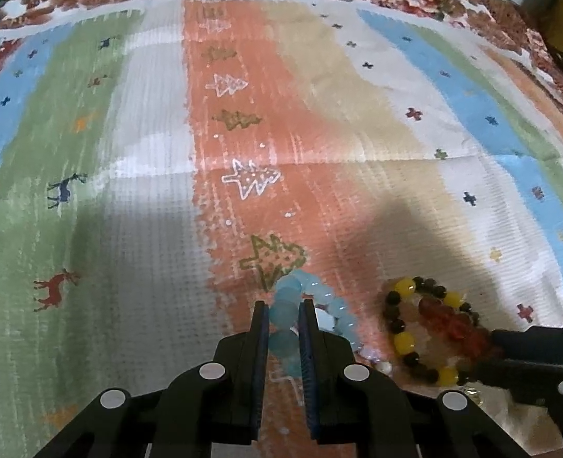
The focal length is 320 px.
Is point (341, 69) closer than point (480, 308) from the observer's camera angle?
No

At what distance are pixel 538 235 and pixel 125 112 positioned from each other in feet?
1.375

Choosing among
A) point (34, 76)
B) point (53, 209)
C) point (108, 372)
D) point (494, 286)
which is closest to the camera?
point (108, 372)

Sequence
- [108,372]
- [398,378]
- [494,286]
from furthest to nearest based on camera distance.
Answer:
[494,286]
[398,378]
[108,372]

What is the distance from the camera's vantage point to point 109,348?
14.9cm

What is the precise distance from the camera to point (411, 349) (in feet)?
0.573

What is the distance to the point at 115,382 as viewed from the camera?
139 millimetres

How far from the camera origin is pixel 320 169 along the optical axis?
0.247m

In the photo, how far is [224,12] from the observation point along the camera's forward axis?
1.306ft

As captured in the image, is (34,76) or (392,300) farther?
(34,76)

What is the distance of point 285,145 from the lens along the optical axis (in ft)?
0.836

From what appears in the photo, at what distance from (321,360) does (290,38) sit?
41.1 centimetres

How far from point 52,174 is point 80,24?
350mm

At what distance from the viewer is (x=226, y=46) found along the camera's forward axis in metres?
0.342

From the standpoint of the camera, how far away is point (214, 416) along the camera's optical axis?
2.59 inches

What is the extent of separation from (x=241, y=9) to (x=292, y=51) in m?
0.158

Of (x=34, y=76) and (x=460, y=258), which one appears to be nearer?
(x=460, y=258)

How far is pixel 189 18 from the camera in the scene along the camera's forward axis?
374 mm

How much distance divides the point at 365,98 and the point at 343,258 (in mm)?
203

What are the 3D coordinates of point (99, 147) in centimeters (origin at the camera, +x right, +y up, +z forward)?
(-14.8, 6.7, 22.5)

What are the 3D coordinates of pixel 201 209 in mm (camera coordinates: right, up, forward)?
(-53, 13, 209)

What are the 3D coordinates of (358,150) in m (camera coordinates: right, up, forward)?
(0.067, 0.068, 0.267)

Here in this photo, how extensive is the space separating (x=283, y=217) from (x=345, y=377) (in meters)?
0.149
